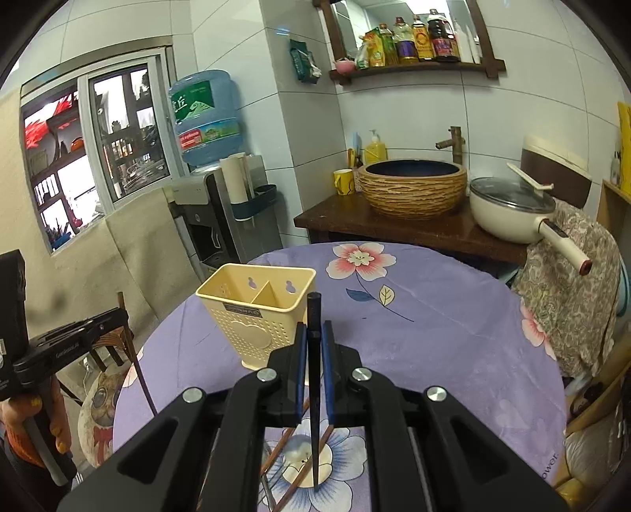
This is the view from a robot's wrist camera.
Of the black chopstick at column 314, row 394 and the spoon at column 294, row 453, nearest the camera position is the black chopstick.
The camera is separated from point column 478, row 125 by 68 cm.
The depth of the cream utensil holder at column 256, row 311 is 24 cm.
The range from the camera to point column 402, row 197 is 65 cm.
The depth at point column 483, row 258 is 58 cm.
Comparing point column 135, row 329 with point column 503, row 335, the nearer to the camera is point column 503, row 335.
From point column 483, row 258 to the cream utensil holder at column 256, row 311 it is 64 cm.
